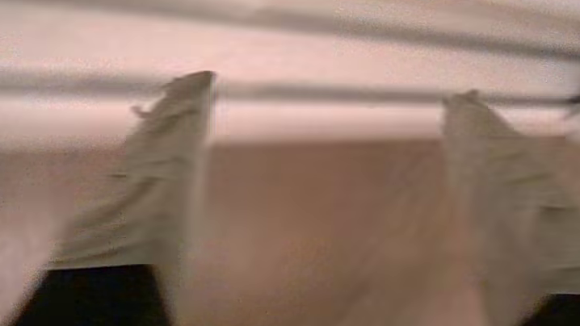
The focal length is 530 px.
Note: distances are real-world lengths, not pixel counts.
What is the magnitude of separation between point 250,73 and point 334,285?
0.943 ft

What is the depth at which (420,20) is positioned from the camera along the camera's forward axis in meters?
0.316

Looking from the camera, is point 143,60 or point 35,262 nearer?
point 143,60

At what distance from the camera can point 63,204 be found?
0.323 m

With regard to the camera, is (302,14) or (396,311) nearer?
(302,14)

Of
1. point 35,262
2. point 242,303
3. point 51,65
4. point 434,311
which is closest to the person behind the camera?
point 51,65

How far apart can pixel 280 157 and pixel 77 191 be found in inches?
5.78

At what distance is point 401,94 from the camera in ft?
1.123

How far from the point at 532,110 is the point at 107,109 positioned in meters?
0.339

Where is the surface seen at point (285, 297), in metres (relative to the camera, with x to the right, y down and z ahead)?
(-0.004, 0.118, 0.474)

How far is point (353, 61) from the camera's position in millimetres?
307

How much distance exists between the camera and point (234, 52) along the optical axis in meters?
0.263

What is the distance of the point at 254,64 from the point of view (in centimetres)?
27.2

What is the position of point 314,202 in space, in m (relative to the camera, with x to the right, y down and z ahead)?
(0.020, 0.033, 0.441)

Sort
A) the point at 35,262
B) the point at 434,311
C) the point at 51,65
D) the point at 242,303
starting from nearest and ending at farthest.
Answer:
the point at 51,65 < the point at 35,262 < the point at 242,303 < the point at 434,311

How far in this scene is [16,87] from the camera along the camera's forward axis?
217 mm

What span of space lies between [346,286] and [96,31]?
0.367 m

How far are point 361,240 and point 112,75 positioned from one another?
320 mm

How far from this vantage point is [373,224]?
1.630ft

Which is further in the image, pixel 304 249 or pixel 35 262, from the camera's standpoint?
pixel 304 249

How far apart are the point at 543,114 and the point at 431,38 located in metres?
0.166

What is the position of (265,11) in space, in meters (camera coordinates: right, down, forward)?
(-0.012, -0.076, 0.260)

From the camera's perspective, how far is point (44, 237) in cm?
32.6
